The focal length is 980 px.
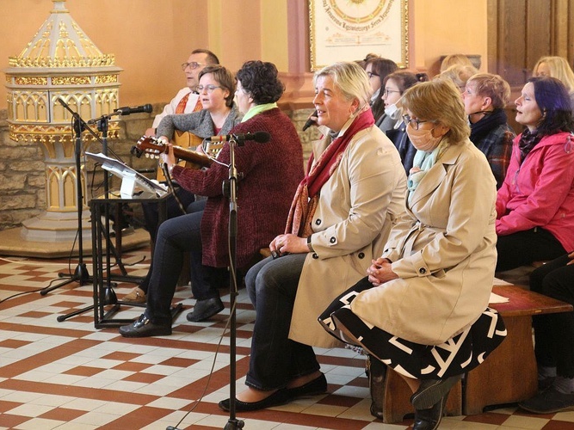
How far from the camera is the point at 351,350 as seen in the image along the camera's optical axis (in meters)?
5.07

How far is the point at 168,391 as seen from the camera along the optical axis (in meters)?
4.44

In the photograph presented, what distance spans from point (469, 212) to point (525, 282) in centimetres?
153

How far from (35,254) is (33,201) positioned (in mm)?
1121

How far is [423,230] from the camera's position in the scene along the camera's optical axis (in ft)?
12.4

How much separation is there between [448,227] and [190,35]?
236 inches

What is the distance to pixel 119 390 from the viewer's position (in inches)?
176

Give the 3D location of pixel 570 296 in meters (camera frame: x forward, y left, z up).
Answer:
(4.28, -1.23, -0.35)

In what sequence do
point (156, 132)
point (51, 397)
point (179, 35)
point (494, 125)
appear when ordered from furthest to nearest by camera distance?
1. point (179, 35)
2. point (156, 132)
3. point (494, 125)
4. point (51, 397)

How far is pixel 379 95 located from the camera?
6381mm

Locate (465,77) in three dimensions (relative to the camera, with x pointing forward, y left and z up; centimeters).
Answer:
(677, -123, 95)

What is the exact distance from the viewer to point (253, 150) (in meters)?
4.89

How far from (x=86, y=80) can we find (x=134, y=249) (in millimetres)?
1379

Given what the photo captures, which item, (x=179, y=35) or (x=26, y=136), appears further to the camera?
(x=179, y=35)

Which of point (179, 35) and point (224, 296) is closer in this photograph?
point (224, 296)

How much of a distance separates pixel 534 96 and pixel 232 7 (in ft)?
15.5

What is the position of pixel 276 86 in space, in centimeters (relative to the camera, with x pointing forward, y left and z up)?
(502, 5, 66)

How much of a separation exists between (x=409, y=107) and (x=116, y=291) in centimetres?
330

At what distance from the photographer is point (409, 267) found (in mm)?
3665

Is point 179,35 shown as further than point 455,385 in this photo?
Yes

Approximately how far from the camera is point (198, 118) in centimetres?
615

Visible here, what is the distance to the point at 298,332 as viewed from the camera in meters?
4.17

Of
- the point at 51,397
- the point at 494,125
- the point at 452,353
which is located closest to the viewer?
the point at 452,353
